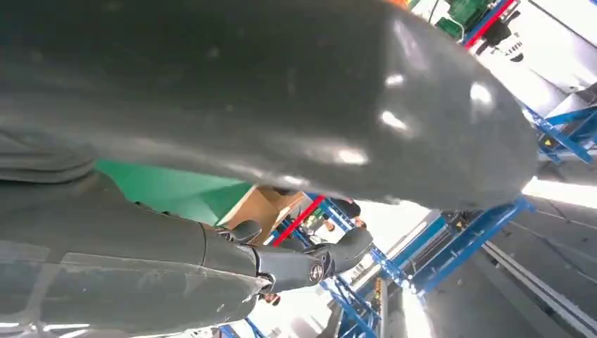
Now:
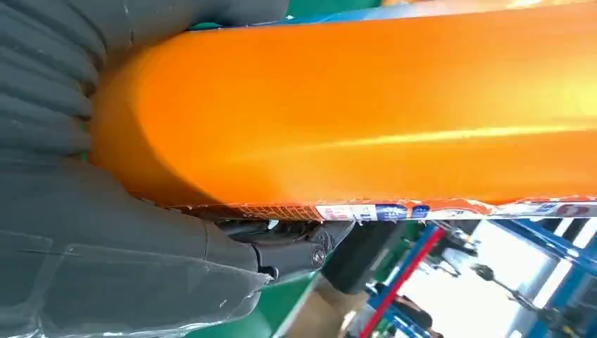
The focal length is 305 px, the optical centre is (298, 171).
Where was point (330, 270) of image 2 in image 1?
hidden
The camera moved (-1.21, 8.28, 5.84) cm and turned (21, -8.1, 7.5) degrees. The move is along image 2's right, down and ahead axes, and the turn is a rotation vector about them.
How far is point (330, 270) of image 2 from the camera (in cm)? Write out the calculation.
Same point in image 1: hidden, so can't triangulate
Depth by eye ≈ 78.1 cm
